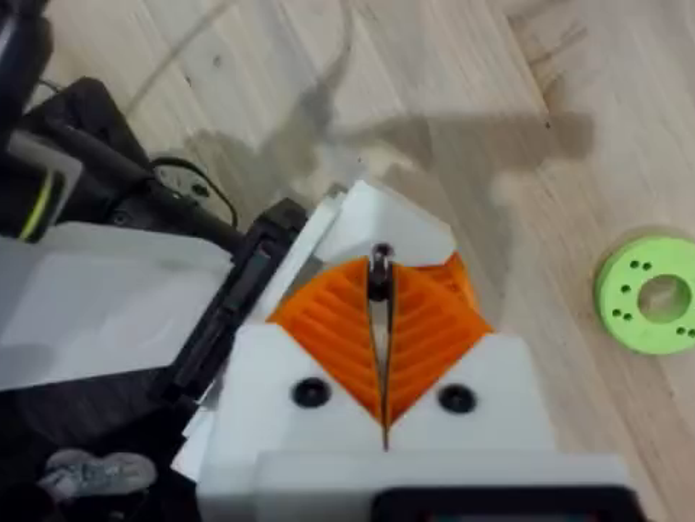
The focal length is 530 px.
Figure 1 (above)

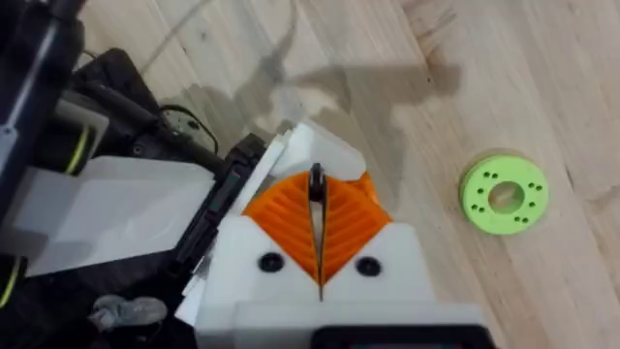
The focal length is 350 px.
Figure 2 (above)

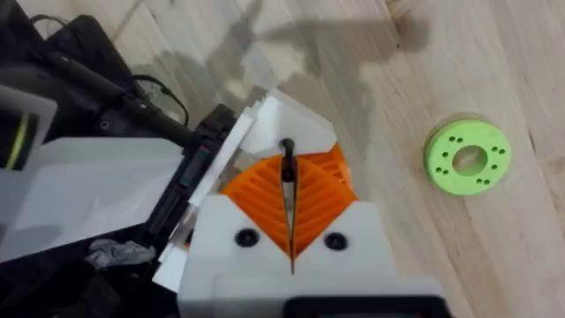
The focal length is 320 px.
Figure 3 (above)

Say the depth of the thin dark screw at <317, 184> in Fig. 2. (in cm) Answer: 18.5 centimetres
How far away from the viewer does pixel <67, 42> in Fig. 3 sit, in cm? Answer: 36.1 centimetres
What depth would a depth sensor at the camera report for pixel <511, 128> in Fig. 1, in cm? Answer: 38.0 centimetres
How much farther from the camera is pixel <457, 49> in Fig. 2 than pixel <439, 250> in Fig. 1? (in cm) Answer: 14.0 centimetres
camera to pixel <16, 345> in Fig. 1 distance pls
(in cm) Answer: 16.4 centimetres
